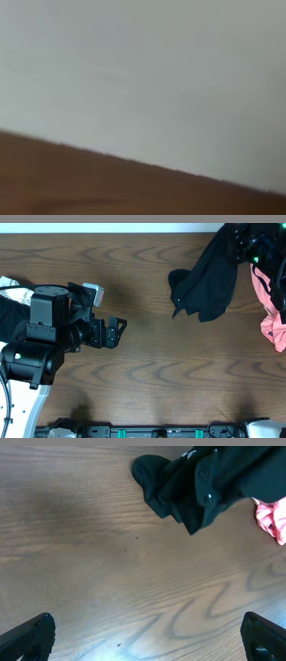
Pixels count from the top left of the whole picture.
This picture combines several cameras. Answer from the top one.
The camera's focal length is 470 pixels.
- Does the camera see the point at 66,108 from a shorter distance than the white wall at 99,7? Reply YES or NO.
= NO.
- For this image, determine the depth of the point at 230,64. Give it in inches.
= 18.8
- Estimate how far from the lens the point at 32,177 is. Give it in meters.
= 0.633
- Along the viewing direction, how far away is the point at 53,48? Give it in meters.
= 0.541
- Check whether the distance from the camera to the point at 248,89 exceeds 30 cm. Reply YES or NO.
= YES.
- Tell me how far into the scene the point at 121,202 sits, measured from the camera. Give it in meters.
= 0.597
